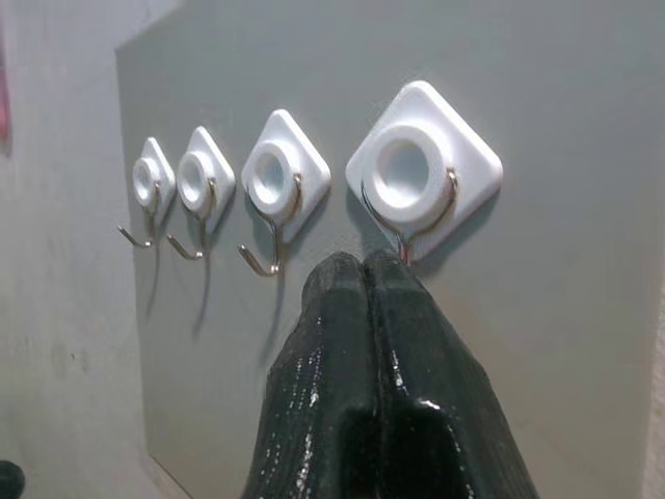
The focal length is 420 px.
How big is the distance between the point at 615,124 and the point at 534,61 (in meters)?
0.023

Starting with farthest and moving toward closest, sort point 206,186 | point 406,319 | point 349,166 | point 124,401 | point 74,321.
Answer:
point 74,321, point 124,401, point 206,186, point 349,166, point 406,319

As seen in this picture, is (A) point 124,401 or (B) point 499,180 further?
(A) point 124,401

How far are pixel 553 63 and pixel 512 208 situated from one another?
3.4cm

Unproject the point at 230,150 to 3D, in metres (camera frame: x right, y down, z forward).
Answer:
(-0.047, -0.042, 0.192)

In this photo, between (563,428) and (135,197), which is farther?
(135,197)

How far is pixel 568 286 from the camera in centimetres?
10.0

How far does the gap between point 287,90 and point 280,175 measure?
0.032 m

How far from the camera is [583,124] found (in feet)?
0.308

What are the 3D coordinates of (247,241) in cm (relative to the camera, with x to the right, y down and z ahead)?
(-3.8, -0.1, 18.8)

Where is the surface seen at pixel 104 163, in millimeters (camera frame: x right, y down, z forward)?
(-165, -58, 305)

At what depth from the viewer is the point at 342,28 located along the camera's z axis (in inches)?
5.43

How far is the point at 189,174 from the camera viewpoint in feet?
0.681

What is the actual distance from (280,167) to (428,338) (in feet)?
0.374

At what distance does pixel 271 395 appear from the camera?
6.1 cm

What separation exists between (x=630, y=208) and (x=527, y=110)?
3.2 centimetres

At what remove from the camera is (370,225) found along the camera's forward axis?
5.43 inches

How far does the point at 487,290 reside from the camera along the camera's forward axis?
11.3 cm

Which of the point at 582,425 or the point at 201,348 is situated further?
the point at 201,348

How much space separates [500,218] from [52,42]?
0.440 meters

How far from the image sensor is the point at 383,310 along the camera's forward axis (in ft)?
0.233

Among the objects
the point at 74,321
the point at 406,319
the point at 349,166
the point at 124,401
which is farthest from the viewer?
the point at 74,321

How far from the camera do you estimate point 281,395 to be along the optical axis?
0.195ft
